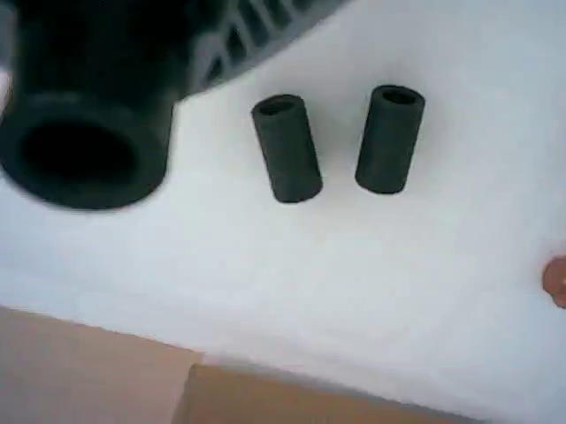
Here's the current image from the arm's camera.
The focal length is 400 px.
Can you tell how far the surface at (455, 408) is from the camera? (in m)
0.243 m
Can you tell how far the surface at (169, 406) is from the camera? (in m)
0.232 m
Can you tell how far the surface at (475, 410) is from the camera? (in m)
0.242 m
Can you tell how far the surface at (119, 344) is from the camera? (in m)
0.239 m
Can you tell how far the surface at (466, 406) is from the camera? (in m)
0.242 m
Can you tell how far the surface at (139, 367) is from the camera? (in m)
0.238 m
